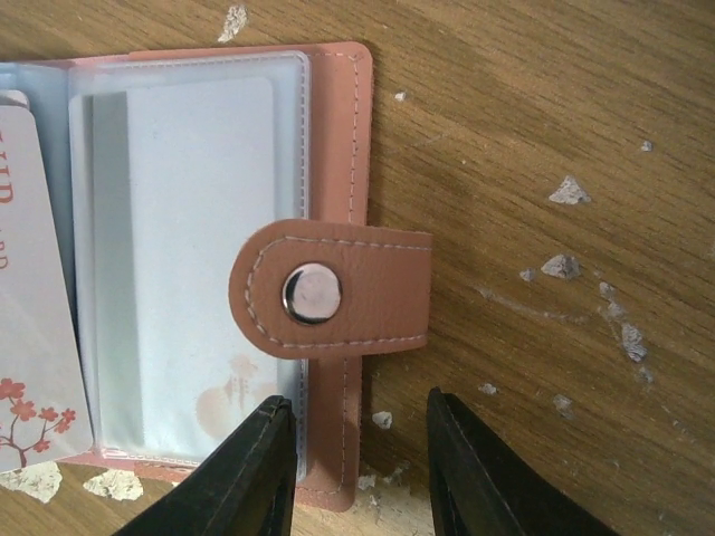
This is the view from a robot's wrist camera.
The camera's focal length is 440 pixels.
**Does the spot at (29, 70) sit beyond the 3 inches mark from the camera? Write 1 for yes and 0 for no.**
1

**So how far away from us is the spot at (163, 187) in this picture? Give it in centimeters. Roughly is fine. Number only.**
10

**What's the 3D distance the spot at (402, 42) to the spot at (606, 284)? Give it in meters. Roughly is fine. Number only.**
0.07

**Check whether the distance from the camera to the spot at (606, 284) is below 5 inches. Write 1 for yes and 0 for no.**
1

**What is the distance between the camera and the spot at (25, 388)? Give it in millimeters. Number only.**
104

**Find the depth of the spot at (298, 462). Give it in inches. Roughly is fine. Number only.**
4

